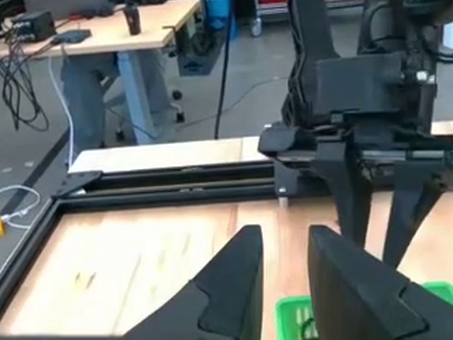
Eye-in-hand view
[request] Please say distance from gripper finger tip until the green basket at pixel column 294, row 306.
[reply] About 30.1 centimeters straight-line.
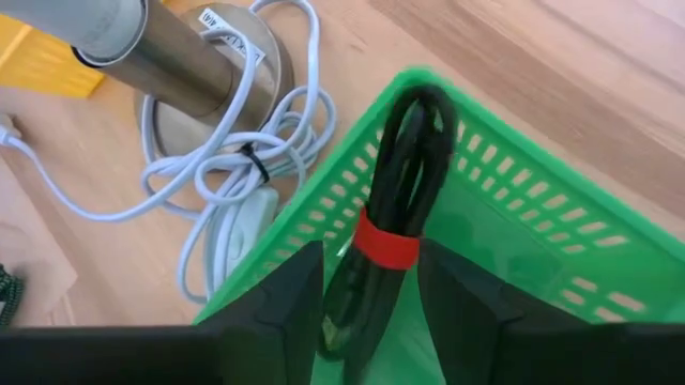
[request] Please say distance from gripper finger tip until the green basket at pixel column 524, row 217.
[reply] About 7.8 centimeters straight-line.
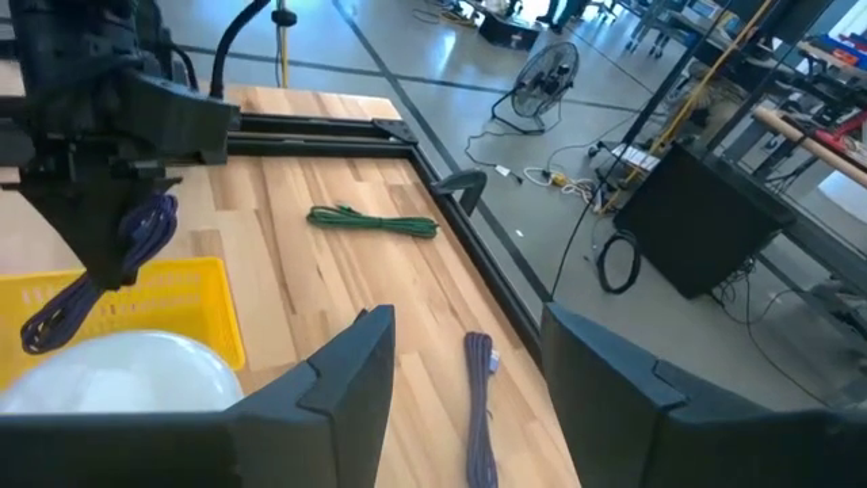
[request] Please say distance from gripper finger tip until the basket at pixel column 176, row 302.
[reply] About 36.1 centimeters straight-line.
